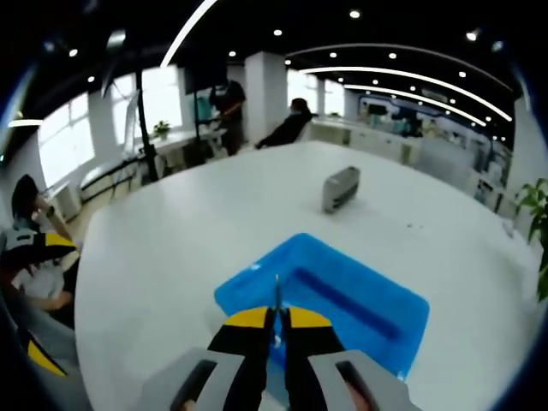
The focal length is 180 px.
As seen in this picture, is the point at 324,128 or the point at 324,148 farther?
the point at 324,128

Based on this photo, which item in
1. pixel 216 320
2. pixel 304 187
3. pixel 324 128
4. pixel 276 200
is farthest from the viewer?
pixel 324 128

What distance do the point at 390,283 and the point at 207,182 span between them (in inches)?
19.69

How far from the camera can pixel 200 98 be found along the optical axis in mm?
1269

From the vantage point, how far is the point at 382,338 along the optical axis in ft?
0.451

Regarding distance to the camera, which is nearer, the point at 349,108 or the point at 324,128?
the point at 324,128

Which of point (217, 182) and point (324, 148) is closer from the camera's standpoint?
point (217, 182)

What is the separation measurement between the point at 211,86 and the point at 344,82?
5187 millimetres

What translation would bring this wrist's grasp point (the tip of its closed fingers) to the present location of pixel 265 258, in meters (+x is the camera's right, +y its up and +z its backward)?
(-0.015, 0.020, -0.060)

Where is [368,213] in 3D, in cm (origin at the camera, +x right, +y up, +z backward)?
(19.2, 0.9, -34.4)

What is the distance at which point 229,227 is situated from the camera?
0.316 meters

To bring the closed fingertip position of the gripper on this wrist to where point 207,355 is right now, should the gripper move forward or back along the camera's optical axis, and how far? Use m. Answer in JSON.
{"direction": "back", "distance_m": 0.074}

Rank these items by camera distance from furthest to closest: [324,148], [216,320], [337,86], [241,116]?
[337,86]
[241,116]
[324,148]
[216,320]

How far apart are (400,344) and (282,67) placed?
14.078ft

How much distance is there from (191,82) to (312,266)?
6.044ft

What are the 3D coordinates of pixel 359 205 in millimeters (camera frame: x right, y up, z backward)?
(181, 27, -368)

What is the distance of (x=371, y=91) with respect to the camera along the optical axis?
401.9 centimetres

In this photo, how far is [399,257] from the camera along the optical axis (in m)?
0.238

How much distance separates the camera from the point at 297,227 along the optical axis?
1.021ft

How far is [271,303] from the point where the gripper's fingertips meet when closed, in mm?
71

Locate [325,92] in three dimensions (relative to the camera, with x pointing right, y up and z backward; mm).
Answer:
(1502, 3811, -4421)

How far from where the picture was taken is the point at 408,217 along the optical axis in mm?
327

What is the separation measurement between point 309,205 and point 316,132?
328.9cm

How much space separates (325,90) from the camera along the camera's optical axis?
4371 mm

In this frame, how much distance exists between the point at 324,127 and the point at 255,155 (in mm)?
2928

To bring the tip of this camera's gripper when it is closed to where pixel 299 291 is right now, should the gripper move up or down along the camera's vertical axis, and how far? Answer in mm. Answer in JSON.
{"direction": "down", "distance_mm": 25}

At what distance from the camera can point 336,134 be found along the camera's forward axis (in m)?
3.094
